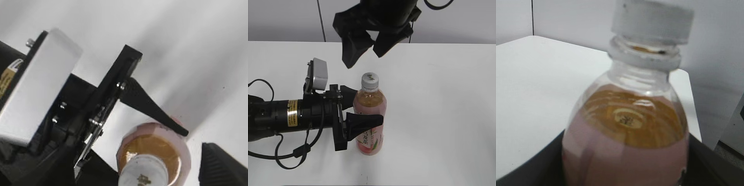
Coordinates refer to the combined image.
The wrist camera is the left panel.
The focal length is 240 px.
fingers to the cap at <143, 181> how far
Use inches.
approx. 1.2 inches
